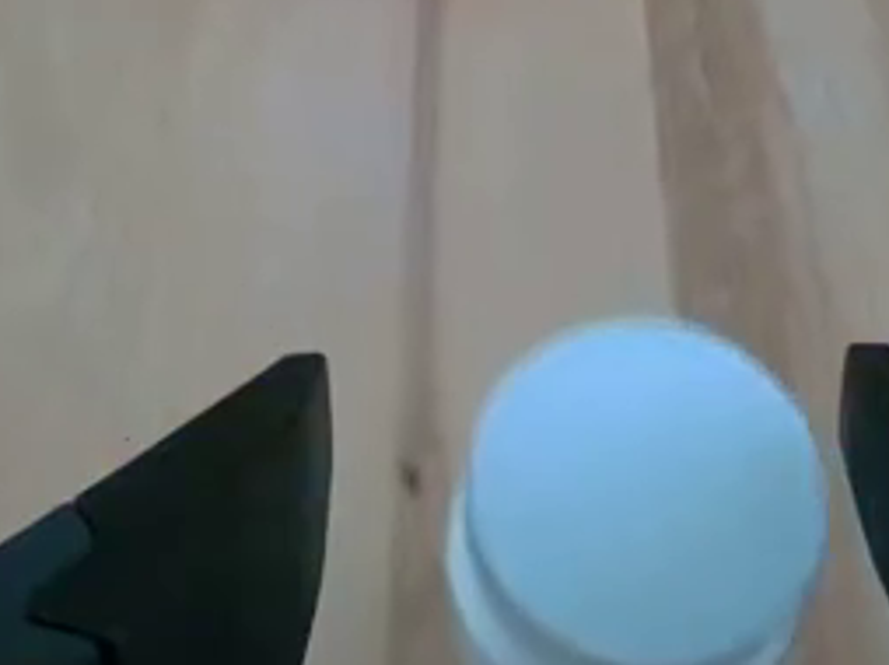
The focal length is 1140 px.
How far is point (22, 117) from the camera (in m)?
0.21
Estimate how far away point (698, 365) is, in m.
0.12
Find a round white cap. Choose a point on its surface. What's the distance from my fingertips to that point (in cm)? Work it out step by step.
Where the fingertips would meet: at (580, 386), depth ~ 11.0 cm
Round white cap: at (649, 467), depth ~ 11.4 cm
Forward = object depth - fingertip depth = 11.4 - 11.0 = 0.4 cm
Right of the fingertips ~ 0.7 cm
Down from the fingertips ~ 0.9 cm
Distance = sqrt(forward**2 + right**2 + down**2) = sqrt(0.4**2 + 0.7**2 + 0.9**2) = 1.2 cm
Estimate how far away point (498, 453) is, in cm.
11.5
